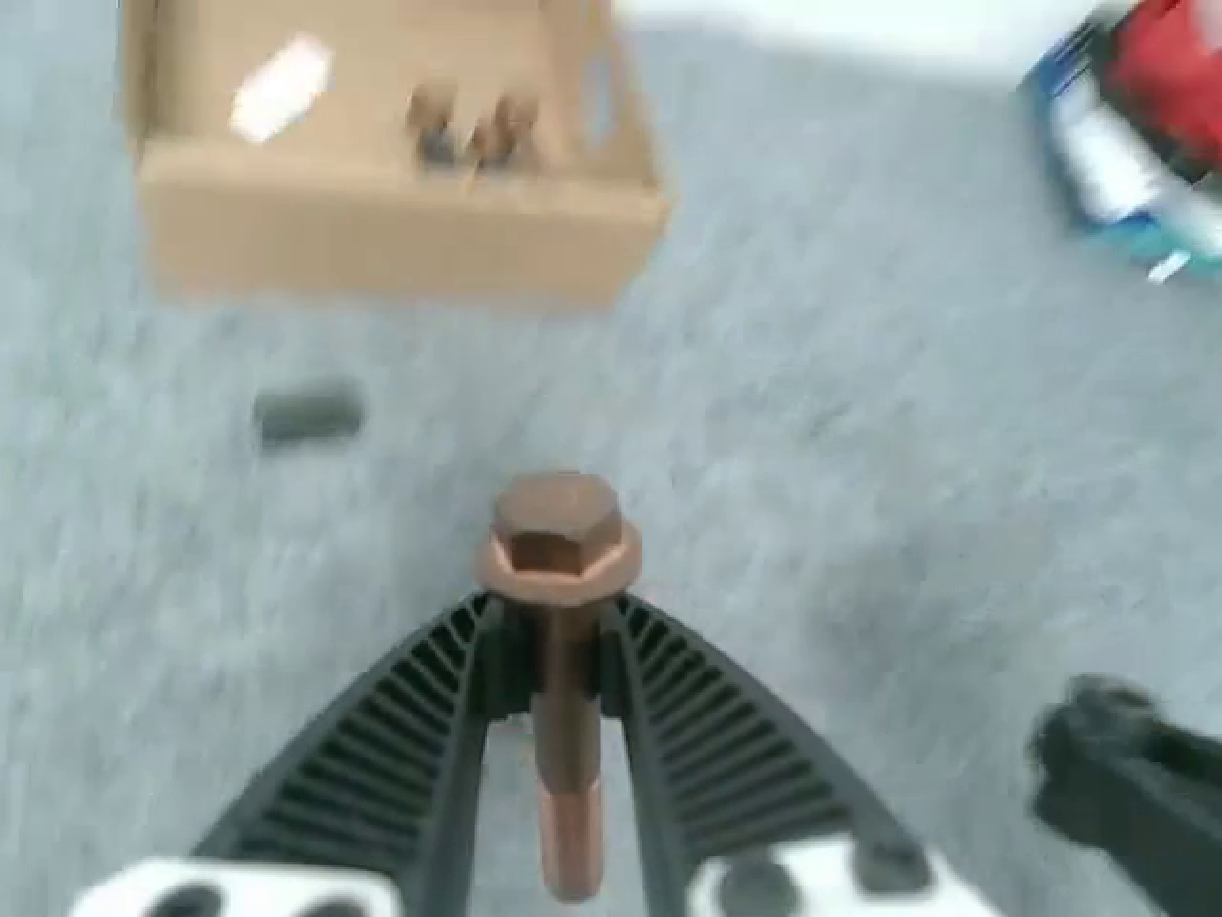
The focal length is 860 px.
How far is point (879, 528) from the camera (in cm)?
40.9
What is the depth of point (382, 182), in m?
0.297
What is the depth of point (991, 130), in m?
0.598
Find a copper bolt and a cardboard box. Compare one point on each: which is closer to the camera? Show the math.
Copper bolt: at (562, 553), depth ≈ 11.7 cm
Cardboard box: at (325, 209), depth ≈ 29.6 cm
Compare the depths: 11.7 < 29.6
Closer: copper bolt
